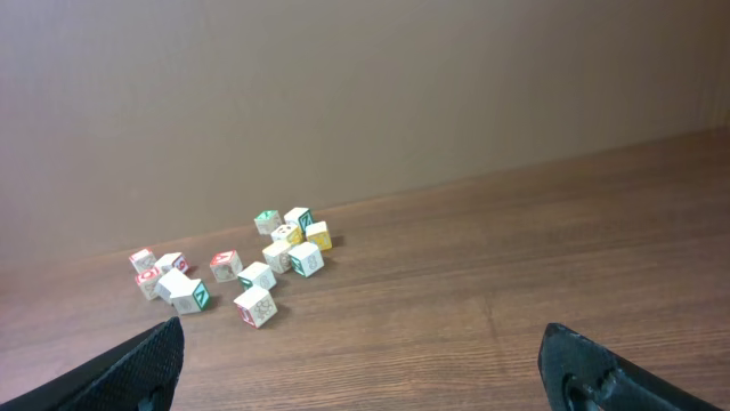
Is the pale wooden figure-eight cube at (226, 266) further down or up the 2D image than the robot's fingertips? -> up
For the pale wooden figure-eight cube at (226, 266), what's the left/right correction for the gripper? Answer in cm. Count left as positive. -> 18.4
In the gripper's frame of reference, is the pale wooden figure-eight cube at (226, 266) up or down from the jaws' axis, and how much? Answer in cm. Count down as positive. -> 21.1
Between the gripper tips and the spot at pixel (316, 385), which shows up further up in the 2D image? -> the gripper tips
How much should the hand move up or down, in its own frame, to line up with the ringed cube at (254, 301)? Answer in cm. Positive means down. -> 18.9
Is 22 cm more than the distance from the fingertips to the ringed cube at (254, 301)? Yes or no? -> no
